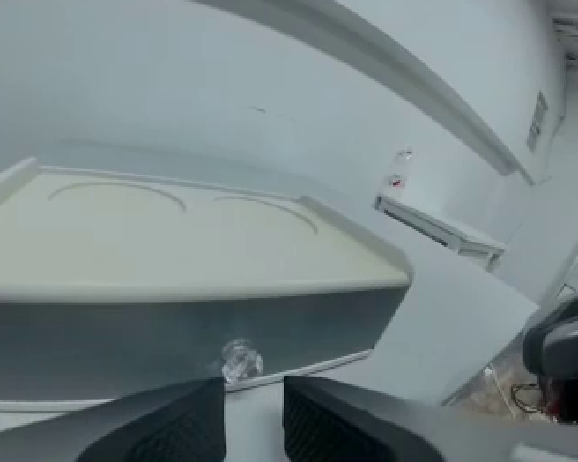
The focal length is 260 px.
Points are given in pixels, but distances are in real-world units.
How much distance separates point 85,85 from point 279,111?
757 millimetres

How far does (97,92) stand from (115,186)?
920 mm

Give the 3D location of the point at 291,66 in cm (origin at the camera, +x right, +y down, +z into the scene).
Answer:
(2.1, -69.5, 104.0)

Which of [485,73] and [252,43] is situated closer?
[252,43]

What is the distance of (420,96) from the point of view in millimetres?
1396

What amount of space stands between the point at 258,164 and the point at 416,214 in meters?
0.856

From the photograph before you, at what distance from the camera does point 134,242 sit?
0.107m

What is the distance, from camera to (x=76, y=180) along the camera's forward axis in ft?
0.508

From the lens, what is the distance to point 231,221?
165mm

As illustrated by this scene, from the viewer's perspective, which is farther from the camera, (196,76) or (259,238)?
(196,76)

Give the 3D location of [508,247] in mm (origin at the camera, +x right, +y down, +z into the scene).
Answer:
(2550, 142, 2656)

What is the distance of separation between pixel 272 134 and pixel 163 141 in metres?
0.456

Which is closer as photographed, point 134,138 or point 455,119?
point 134,138

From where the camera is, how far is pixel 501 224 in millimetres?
2545

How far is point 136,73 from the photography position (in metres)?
0.791

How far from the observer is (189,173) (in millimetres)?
636

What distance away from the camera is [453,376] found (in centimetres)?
19.1
